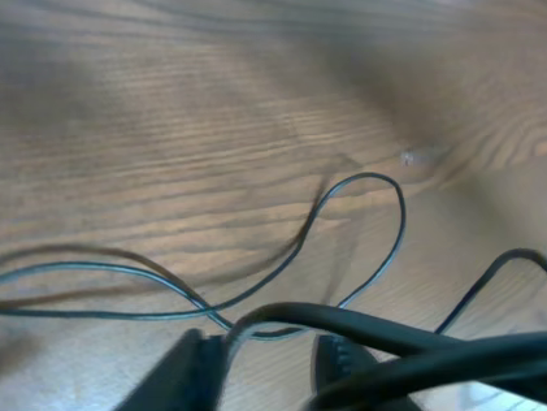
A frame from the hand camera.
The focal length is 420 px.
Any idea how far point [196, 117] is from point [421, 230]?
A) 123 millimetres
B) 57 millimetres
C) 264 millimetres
C

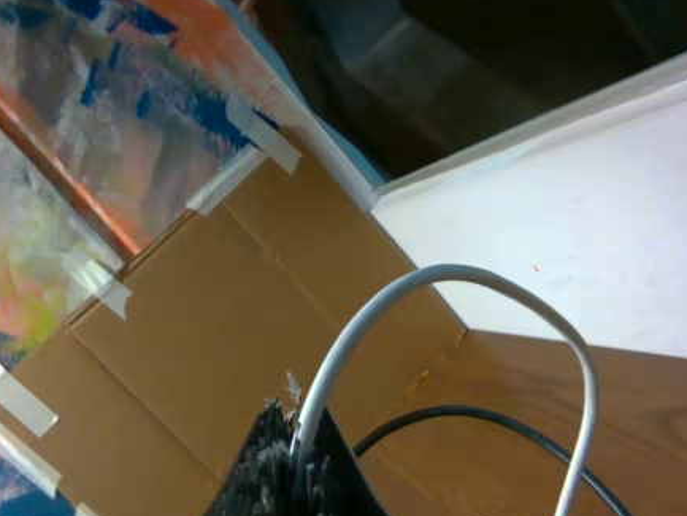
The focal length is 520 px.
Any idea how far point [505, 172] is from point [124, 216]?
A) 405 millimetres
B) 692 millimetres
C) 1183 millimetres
B

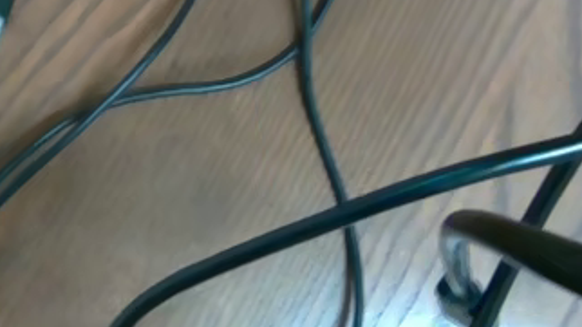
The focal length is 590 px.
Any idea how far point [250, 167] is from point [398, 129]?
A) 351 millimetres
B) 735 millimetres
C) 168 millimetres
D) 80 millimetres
D

